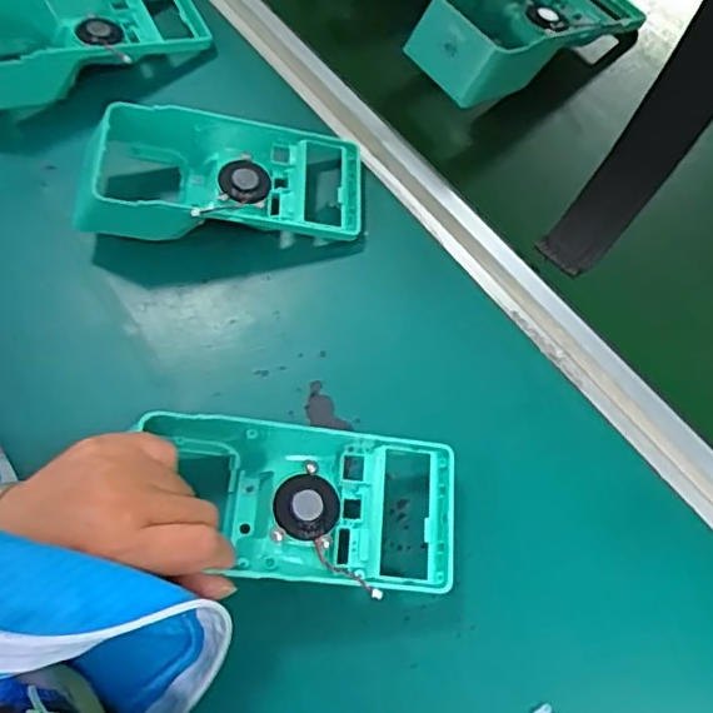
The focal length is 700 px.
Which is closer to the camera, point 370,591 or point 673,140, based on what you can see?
point 673,140

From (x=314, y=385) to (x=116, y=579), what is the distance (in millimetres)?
177

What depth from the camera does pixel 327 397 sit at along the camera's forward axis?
427mm

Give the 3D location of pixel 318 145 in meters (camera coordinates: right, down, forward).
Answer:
(-0.027, -0.149, 0.492)

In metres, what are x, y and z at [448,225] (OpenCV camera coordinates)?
(0.064, -0.090, 0.481)

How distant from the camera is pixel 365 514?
0.37m

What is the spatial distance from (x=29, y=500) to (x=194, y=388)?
12.2cm

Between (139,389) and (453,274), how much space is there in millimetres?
213

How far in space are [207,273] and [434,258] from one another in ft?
0.51

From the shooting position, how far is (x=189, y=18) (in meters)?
0.54

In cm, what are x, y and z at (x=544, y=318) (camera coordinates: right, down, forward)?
(12.2, -2.5, 45.2)

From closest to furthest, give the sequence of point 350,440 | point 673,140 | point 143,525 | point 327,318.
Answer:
point 673,140 < point 143,525 < point 350,440 < point 327,318

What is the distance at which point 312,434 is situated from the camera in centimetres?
38.0

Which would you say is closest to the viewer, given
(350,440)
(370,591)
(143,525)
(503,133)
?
(143,525)

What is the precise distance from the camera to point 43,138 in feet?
1.70

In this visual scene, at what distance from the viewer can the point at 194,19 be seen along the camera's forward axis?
542 mm

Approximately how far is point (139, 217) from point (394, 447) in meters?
0.22

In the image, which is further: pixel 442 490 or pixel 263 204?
pixel 263 204

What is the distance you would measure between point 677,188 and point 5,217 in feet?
1.78

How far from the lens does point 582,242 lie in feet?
0.97

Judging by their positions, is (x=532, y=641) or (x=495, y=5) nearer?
(x=532, y=641)

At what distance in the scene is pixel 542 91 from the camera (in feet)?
1.80

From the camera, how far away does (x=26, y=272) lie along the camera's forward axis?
49.5cm
